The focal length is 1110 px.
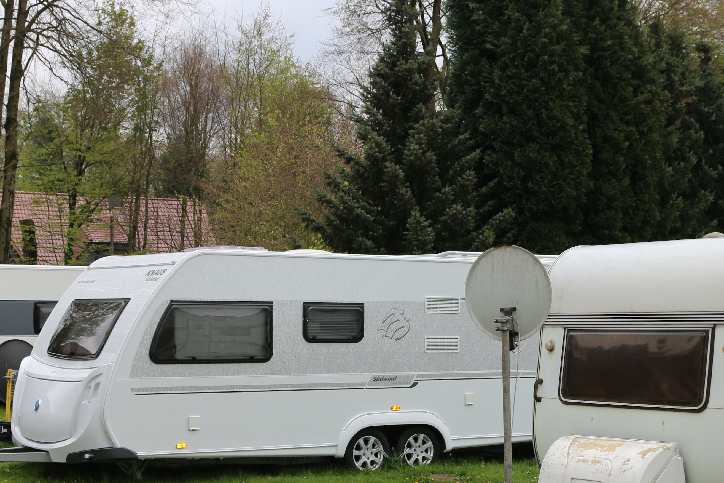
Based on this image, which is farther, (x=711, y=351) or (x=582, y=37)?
(x=582, y=37)

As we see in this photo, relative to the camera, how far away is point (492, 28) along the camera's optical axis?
23705 millimetres

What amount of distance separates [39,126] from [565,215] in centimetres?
1777

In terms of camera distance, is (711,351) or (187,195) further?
(187,195)

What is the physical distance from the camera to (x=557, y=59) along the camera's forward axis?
910 inches

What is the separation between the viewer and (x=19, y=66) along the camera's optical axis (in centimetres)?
3039

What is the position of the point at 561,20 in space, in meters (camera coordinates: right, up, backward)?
(4.17, 4.61, -23.07)

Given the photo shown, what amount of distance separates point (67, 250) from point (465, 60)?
48.0 ft

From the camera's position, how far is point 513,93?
23218 mm

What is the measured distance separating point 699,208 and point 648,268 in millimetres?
19236

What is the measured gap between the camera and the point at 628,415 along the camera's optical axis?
8.43 m

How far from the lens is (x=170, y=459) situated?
1262 cm

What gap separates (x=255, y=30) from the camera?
38.3m

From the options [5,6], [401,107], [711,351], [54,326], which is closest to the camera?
[711,351]

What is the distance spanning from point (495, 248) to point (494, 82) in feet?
52.2

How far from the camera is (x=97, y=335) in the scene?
12.8 meters

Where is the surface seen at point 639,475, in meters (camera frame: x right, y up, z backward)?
(1.97, -1.66, -7.70)

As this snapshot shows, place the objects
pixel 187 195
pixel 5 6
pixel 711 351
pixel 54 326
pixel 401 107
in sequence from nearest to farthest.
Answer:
pixel 711 351 → pixel 54 326 → pixel 401 107 → pixel 5 6 → pixel 187 195

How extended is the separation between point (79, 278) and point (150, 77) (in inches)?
844

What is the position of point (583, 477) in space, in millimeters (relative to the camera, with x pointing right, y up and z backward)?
(1635, -1741, -8027)

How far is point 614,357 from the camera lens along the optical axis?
28.4 ft

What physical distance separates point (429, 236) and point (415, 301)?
725 cm
